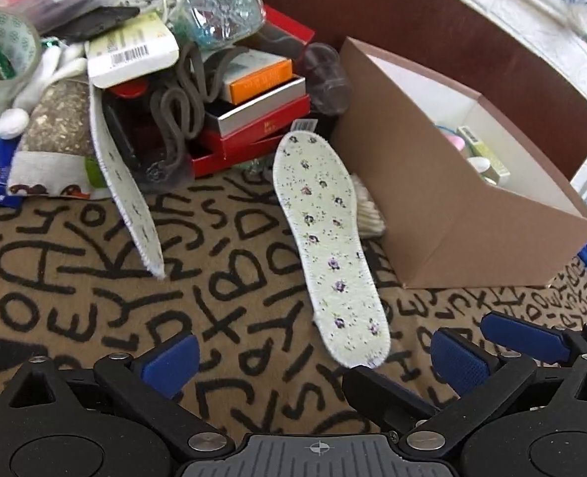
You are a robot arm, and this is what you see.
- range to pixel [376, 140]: 13.9 in
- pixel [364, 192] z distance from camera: 13.4 in
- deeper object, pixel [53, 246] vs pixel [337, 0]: Pixel [337, 0]
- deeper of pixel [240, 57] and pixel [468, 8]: Pixel [468, 8]
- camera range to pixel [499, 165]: 18.0 in
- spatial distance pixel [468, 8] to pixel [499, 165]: 9.5 in
